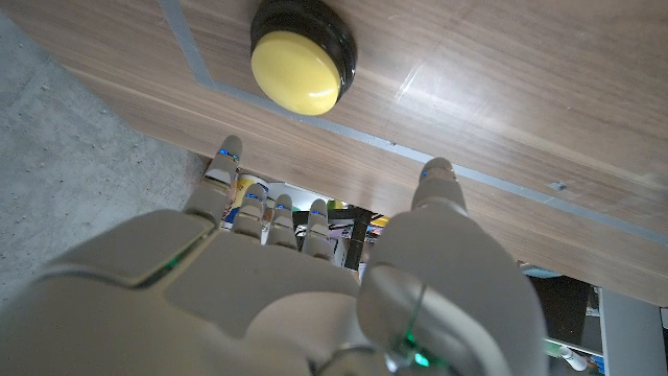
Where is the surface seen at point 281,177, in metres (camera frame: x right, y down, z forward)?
(-0.101, -0.032, 0.483)

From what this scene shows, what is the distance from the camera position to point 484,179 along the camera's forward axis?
288 mm

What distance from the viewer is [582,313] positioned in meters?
0.625

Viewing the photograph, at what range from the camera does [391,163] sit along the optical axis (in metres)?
0.314

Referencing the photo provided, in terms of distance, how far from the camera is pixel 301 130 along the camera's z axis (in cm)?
30.2

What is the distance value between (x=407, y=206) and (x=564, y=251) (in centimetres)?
29.4

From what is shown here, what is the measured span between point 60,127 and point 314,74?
436 millimetres

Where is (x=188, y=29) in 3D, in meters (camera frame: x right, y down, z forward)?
(-0.125, -0.135, 0.205)

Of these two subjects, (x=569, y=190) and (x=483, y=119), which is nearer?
(x=483, y=119)

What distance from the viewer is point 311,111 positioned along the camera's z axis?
20.2 cm

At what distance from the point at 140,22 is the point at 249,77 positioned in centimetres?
10.2

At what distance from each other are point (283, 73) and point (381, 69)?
79mm

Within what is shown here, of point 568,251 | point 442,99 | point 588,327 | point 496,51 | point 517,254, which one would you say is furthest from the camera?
point 588,327

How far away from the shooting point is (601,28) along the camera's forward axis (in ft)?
0.419

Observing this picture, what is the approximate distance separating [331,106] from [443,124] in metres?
0.113

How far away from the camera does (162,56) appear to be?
247 millimetres

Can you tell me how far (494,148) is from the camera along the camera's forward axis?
0.235m

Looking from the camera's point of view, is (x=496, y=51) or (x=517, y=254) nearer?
(x=496, y=51)

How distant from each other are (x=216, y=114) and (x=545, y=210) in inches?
18.49

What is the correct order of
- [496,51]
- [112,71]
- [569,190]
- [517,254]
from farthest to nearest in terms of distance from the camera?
[517,254] > [112,71] > [569,190] > [496,51]

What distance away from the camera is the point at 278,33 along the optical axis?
6.08 inches

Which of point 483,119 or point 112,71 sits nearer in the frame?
point 483,119

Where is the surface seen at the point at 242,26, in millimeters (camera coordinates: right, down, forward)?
(-70, -125, 188)
